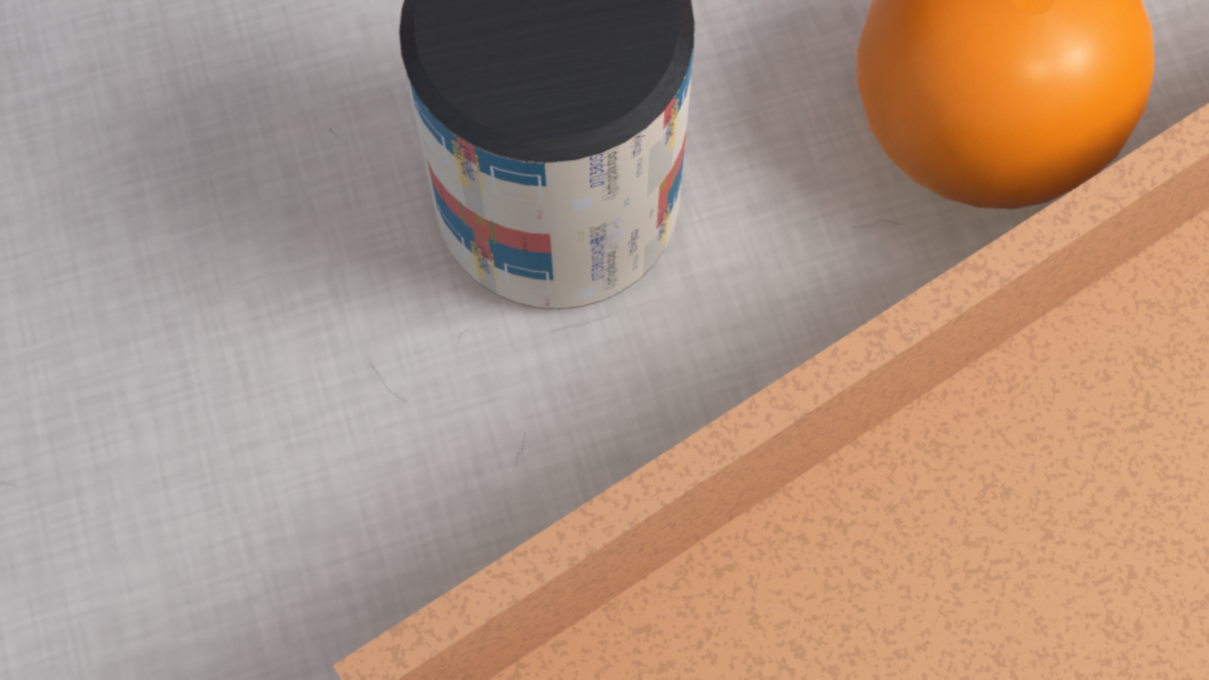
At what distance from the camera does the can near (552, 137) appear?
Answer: 0.432 m
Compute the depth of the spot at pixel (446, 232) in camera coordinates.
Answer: 0.523 m
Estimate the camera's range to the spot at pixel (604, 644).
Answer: 0.498 m
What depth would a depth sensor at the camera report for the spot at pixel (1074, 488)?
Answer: 0.513 m
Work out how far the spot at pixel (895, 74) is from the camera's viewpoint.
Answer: 0.497 m
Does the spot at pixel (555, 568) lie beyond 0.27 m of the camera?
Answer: yep
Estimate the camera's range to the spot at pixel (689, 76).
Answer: 0.451 m
